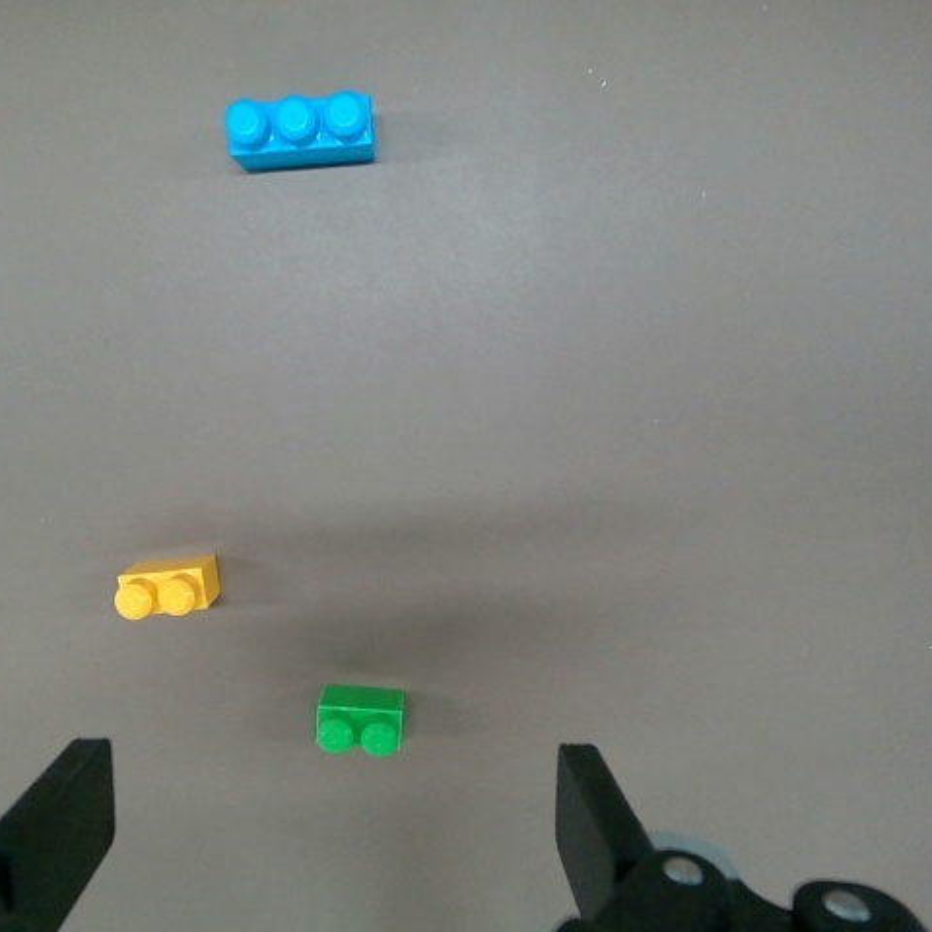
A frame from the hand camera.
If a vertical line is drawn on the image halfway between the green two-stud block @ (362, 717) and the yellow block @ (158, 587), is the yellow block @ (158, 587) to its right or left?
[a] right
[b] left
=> b
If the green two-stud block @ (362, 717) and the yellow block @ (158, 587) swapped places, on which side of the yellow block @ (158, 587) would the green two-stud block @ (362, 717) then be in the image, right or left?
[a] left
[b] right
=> a
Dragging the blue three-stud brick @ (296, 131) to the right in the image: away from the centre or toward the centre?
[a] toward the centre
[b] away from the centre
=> a
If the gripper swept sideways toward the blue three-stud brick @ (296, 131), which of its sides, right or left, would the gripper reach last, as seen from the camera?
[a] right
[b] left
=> b
